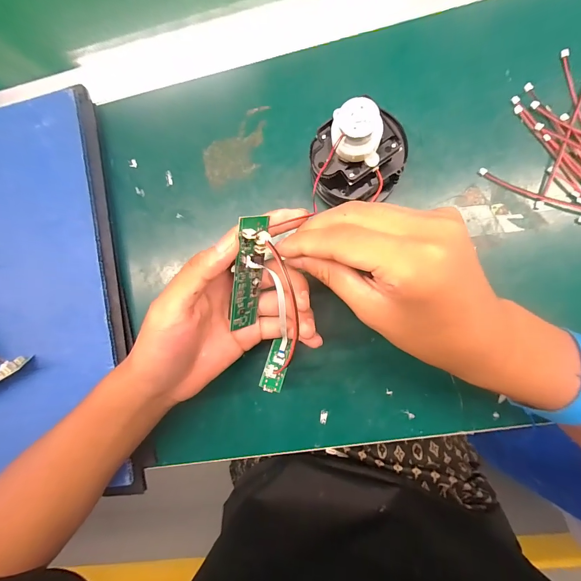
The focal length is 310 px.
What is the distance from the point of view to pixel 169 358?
18.7 centimetres

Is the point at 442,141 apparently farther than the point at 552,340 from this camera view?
Yes

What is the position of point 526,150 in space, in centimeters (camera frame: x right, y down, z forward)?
(19.0, -11.2, 25.3)

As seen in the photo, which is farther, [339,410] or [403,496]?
[403,496]

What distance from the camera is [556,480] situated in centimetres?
58.3

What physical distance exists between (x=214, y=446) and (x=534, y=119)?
0.384 metres

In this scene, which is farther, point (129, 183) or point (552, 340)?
point (129, 183)

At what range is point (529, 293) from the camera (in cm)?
25.2

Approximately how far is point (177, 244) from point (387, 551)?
1.083 feet

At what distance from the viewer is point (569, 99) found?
0.811ft

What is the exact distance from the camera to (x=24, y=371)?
0.286 metres

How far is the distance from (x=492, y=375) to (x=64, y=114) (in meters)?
0.392

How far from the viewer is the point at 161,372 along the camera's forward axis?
19.2 centimetres

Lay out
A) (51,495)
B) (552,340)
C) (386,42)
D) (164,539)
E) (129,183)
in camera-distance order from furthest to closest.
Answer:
(164,539), (129,183), (386,42), (51,495), (552,340)

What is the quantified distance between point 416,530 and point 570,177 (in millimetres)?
335

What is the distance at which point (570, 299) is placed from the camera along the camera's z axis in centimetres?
24.9

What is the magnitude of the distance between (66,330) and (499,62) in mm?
443

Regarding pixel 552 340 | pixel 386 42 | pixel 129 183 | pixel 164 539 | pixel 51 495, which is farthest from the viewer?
pixel 164 539

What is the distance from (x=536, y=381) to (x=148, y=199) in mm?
325

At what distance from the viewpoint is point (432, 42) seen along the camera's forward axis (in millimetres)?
262

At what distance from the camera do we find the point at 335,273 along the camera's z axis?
0.592 feet

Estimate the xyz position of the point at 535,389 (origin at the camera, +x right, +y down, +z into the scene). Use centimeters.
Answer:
(13.9, 5.6, 17.9)

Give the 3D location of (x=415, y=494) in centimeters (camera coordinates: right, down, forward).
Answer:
(13.8, 22.6, 34.7)
